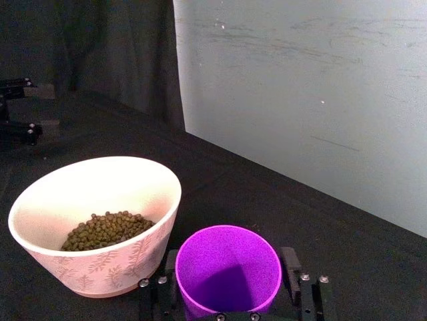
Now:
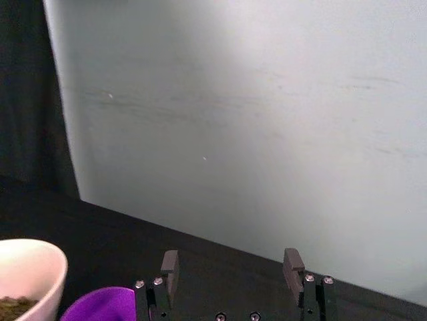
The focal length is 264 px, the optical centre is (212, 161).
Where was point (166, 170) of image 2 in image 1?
[274, 112]
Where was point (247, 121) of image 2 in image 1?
[391, 54]
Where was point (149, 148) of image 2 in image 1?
[259, 86]
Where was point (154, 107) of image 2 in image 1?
[269, 38]
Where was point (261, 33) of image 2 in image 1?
out of view
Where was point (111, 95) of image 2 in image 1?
[223, 26]
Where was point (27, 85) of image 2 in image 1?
[146, 17]
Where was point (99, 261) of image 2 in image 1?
[208, 194]
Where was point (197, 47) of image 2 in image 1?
out of view
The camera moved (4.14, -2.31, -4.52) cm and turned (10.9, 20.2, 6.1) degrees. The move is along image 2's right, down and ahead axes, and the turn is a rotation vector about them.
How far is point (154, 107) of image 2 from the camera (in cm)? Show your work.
Match in image 1: (269, 38)
Lens distortion: small
Corrected for the turn = (269, 38) rotated by (-10.9, -20.2, -6.1) degrees = (164, 95)
Parallax in y = 95 - 107 = -12 px
Pixels from centre = 95 - 161 = -66 px
Depth = (focal length × move down - pixels from centre × move ahead) / parallax = (264 × (-2.31) - (-66) × (-4.52)) / (-12) = (-609.84 - 298.32) / (-12) = -908.16 / (-12) = 75.7 cm
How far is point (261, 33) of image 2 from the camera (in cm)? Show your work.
Match in image 1: out of view, so can't triangulate
Depth ≈ 60.8 cm
